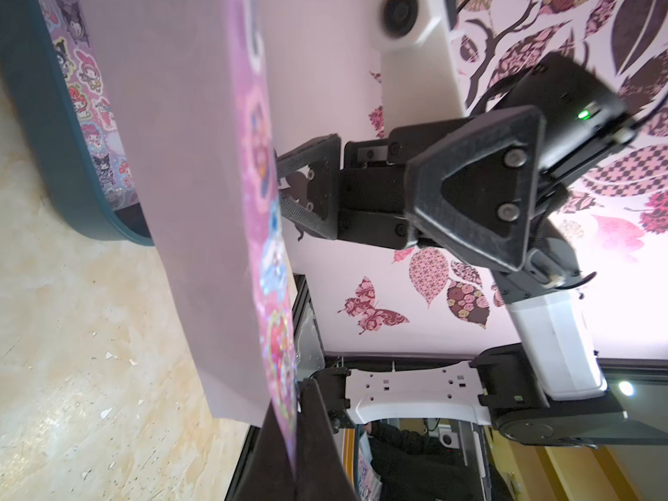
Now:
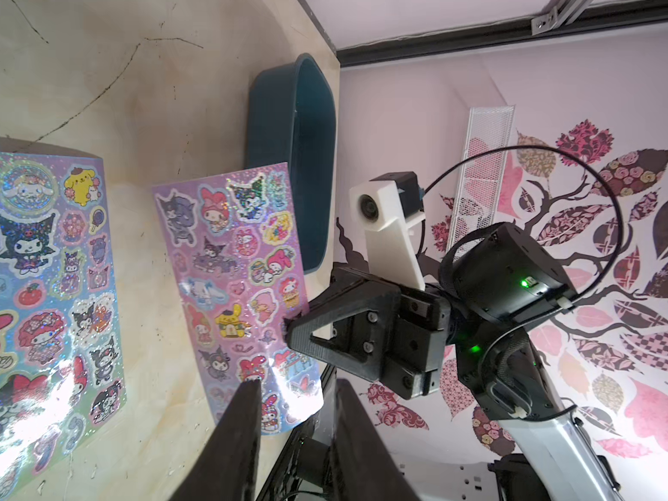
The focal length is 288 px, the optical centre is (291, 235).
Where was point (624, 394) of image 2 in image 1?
[585, 232]
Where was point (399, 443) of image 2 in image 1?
[385, 342]
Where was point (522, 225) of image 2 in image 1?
[467, 82]
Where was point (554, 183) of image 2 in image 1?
[496, 14]
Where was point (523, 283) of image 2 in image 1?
moved
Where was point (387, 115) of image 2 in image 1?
out of view
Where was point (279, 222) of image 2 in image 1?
moved
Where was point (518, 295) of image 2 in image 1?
moved
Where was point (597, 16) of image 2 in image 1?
out of view
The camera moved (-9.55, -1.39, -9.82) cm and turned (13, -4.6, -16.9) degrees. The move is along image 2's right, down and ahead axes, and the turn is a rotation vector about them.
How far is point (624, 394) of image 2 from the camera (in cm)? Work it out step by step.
In image 1: (585, 232)
Lens distortion: small, but non-square pixels can throw off triangulation
Depth ≈ 60.8 cm
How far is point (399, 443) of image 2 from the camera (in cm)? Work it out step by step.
In image 1: (385, 342)
Lens distortion: small, but non-square pixels can throw off triangulation
Depth ≈ 82.7 cm
